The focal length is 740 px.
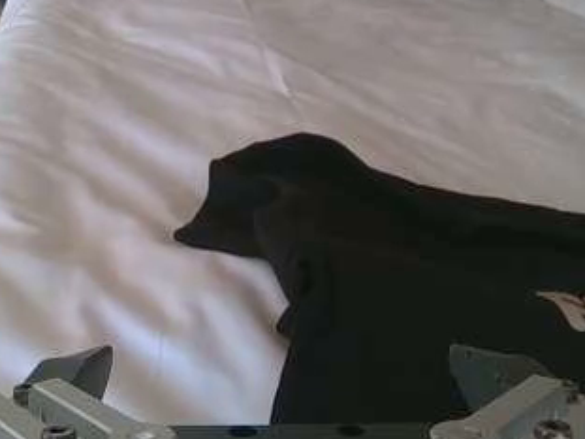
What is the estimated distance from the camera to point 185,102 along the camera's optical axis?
2.221 feet

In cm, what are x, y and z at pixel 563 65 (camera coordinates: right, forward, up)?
(37.1, 103.8, 21.3)

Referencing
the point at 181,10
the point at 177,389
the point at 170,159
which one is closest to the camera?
the point at 177,389

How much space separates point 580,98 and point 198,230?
0.648 metres

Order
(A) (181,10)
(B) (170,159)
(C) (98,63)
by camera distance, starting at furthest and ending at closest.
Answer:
(A) (181,10) > (C) (98,63) > (B) (170,159)

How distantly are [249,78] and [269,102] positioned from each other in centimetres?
7.4

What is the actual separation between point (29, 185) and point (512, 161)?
1.472 ft

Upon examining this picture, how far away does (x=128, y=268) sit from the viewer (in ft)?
1.391

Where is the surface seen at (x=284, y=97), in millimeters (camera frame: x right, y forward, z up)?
(-8, 726, 120)

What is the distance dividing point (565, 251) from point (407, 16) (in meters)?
0.713

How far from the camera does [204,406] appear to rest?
13.54 inches

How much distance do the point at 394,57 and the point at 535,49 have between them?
280 millimetres

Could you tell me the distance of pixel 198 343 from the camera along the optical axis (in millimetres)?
377

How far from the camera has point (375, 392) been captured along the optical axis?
0.358m

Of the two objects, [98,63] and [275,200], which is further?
[98,63]

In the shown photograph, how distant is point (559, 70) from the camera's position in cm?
101.6

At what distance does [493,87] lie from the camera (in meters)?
0.921

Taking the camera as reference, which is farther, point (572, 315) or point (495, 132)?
point (495, 132)

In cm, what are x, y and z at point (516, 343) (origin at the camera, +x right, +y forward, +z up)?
(12.2, 41.7, -6.7)

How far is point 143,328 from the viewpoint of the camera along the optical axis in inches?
14.90

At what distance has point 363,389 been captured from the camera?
35.8cm

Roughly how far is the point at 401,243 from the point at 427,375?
13.7 centimetres

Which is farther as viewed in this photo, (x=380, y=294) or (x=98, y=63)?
(x=98, y=63)
